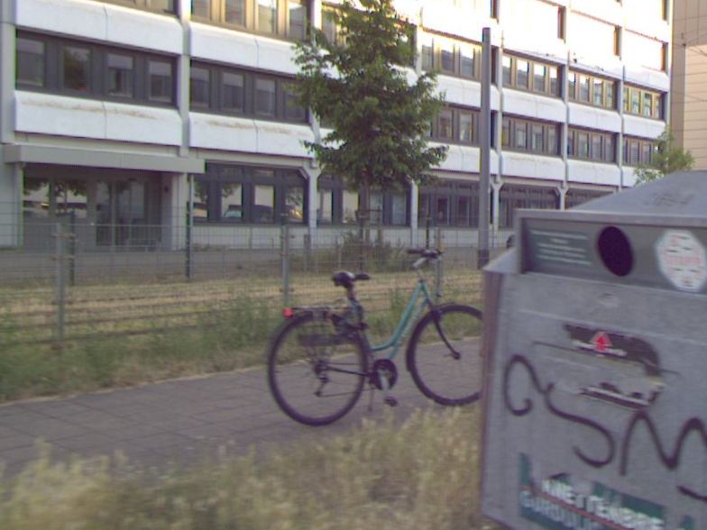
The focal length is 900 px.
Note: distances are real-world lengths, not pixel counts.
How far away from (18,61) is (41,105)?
8.22 feet

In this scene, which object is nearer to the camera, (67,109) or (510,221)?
(67,109)

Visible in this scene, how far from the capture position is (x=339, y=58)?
2681cm

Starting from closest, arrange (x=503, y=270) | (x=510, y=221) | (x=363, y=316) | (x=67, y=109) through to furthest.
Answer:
(x=503, y=270), (x=363, y=316), (x=67, y=109), (x=510, y=221)

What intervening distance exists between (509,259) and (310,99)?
2399 cm

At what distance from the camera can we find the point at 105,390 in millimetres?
7073

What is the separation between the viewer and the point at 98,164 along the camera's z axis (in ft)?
106

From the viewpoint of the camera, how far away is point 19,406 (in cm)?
661

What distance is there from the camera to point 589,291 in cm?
306

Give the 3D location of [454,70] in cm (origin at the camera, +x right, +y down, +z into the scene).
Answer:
(496, -907, 4305)

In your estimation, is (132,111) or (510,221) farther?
(510,221)

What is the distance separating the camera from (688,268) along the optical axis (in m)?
2.76

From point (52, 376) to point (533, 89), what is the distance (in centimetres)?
4248

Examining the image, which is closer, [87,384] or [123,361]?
[87,384]

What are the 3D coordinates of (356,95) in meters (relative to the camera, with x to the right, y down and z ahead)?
(0.16, -4.77, 26.35)

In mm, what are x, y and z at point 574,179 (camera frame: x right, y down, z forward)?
(12759, -4705, 50042)

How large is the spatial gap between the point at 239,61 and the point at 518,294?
32.8 meters

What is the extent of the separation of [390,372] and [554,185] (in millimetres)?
44631

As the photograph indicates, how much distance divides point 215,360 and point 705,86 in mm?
71967

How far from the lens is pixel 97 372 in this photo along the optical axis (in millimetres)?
7438

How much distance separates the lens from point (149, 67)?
33.0 metres

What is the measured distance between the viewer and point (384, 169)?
82.2 ft

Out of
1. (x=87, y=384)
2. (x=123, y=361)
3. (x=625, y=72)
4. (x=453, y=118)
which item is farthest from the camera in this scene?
(x=625, y=72)
